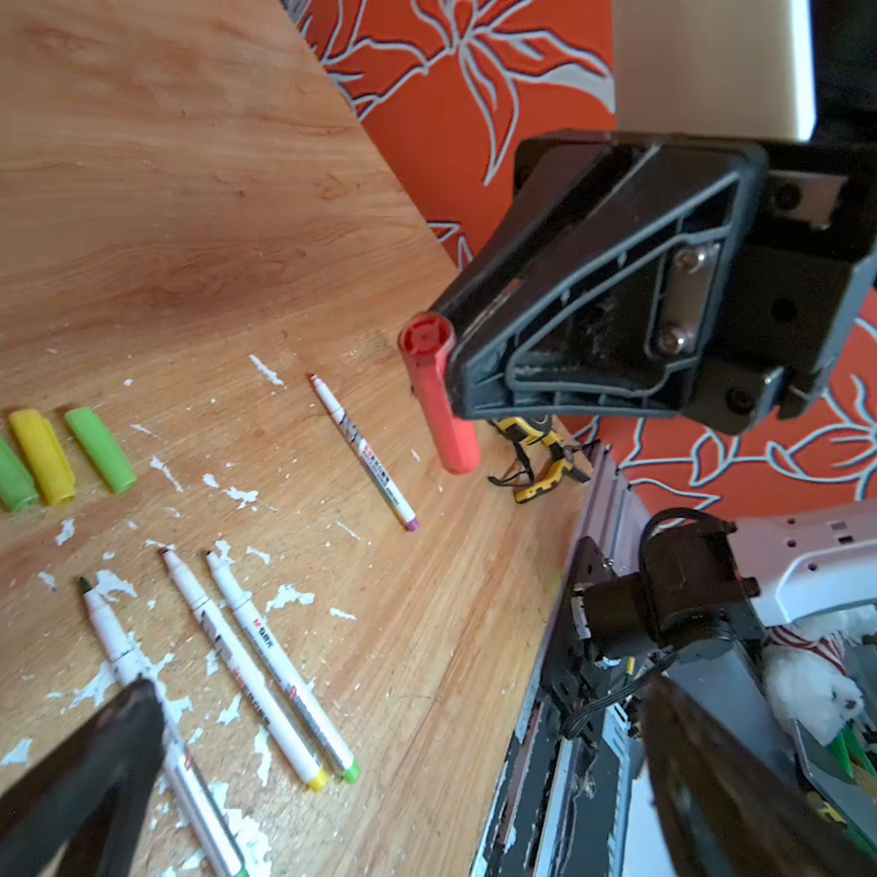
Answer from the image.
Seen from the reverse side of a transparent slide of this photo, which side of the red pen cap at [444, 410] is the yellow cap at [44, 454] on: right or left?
Right
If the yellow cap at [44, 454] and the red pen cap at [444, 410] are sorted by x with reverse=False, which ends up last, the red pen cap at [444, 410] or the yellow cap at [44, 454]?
The red pen cap
